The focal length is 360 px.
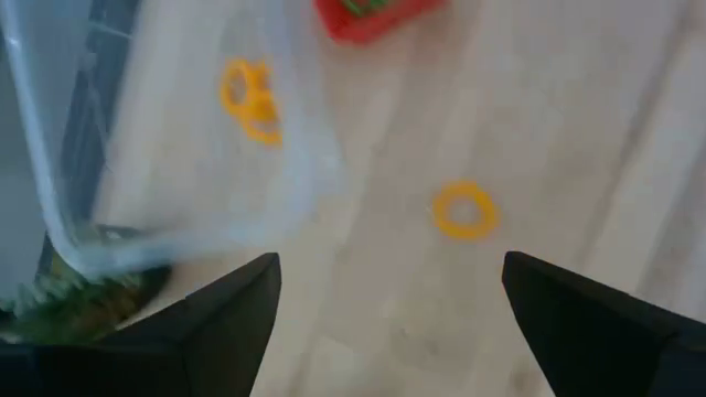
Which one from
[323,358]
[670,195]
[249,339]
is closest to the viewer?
[249,339]

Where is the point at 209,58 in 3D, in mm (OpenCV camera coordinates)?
(-148, -144, 357)

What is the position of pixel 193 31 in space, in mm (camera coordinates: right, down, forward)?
(-165, -174, 360)

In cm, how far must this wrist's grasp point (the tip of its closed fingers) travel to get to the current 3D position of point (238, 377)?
5.1

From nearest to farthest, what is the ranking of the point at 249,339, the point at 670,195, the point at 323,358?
1. the point at 249,339
2. the point at 670,195
3. the point at 323,358

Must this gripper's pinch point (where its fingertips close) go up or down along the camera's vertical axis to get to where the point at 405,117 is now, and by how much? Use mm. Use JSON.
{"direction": "up", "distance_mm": 94}

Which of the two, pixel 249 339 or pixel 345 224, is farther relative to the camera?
pixel 345 224

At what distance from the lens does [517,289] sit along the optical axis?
99 millimetres

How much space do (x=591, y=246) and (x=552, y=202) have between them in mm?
46

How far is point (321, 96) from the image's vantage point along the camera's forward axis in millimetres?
331

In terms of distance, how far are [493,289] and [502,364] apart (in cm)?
6.4

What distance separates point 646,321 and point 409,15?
0.275 meters

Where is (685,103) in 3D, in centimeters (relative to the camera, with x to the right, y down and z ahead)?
(24.7, -7.5, 26.5)

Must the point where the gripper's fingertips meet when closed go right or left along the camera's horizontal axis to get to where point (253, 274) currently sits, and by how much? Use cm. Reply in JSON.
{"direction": "left", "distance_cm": 3.6}

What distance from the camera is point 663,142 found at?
0.269 metres

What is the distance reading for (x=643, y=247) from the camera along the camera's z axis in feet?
0.899

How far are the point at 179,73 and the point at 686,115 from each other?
0.446m

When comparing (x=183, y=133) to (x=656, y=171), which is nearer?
(x=656, y=171)

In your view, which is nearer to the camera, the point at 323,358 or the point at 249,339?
the point at 249,339

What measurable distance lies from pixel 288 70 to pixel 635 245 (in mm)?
330

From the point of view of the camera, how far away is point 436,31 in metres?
0.305

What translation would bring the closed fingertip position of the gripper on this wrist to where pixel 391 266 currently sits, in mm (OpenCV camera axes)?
(21, 38, 210)

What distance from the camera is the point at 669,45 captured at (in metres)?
0.266

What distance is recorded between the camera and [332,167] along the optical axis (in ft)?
1.080

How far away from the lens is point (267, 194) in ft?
1.133

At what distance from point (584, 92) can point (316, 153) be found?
22.8 centimetres

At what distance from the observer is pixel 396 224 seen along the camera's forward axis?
31.7 centimetres
